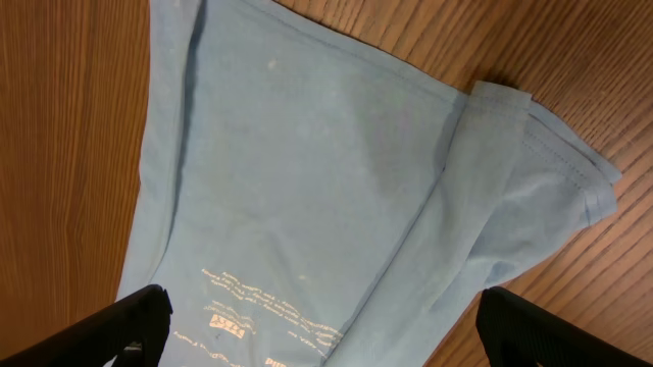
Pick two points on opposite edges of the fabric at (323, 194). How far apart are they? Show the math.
Physical span ≈ 35.3 cm
Edge pixels: (141, 174), (586, 225)
Apparent span = sqrt((586 - 141)^2 + (225 - 174)^2) = 448 px
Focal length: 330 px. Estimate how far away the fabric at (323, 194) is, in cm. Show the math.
Distance from the camera = focal length * physical span / apparent span = 330 * 35.3 / 448 = 26.0 cm
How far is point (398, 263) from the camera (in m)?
0.269
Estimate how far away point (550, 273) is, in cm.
24.0
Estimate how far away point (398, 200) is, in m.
0.248
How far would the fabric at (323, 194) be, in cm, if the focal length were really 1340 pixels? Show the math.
Distance from the camera = focal length * physical span / apparent span = 1340 * 35.3 / 448 = 105.6 cm
